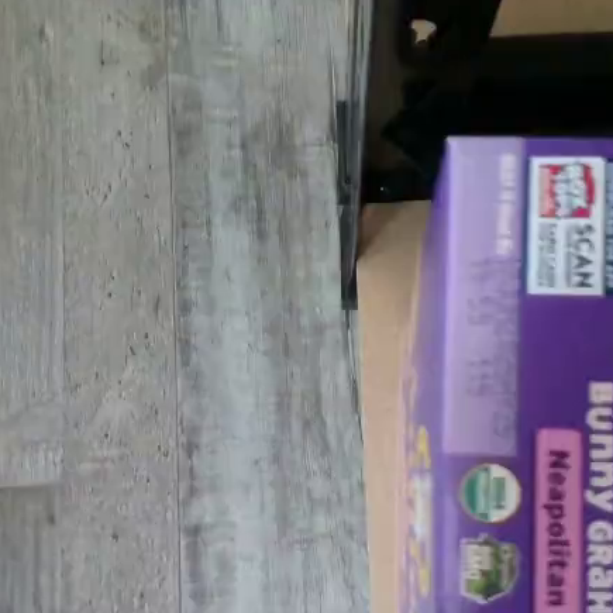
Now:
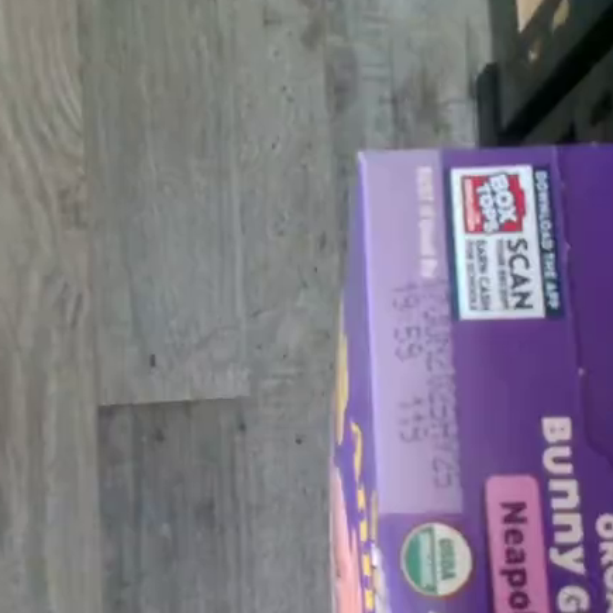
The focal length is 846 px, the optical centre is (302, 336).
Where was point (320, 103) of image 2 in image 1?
[159, 149]
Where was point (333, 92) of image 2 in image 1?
[174, 136]
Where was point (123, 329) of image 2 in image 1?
out of view
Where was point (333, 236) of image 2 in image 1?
[168, 297]
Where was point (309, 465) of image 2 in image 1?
[127, 566]
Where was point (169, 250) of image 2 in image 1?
out of view
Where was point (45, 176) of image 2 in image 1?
out of view
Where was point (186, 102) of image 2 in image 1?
[10, 150]
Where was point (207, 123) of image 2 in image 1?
[32, 173]
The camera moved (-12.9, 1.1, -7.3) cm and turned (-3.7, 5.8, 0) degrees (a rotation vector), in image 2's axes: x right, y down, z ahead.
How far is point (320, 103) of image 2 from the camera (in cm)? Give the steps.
Same point in image 1: (159, 149)
Lens distortion: small
With the camera's turn undone = (159, 149) rotated by (3.7, -5.8, 0) degrees = (66, 86)
Parallax in x = 66 - 320 = -254 px
Pixels from centre = 66 - 302 = -236 px
Depth = (focal length · move right - pixels from centre · move ahead) / parallax = (846 · (-12.9) - (-236) · (-7.3)) / (-254) = (-10913.4 - 1722.8) / (-254) = -12636.2 / (-254) = 49.7 cm
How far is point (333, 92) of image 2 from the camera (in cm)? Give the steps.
Same point in image 1: (174, 136)
Lens distortion: small
With the camera's turn undone = (174, 136) rotated by (3.7, -5.8, 0) degrees = (82, 72)
Parallax in x = 82 - 333 = -251 px
Pixels from centre = 82 - 302 = -220 px
Depth = (focal length · move right - pixels from centre · move ahead) / parallax = (846 · (-12.9) - (-220) · (-7.3)) / (-251) = (-10913.4 - 1606) / (-251) = -12519.4 / (-251) = 49.9 cm
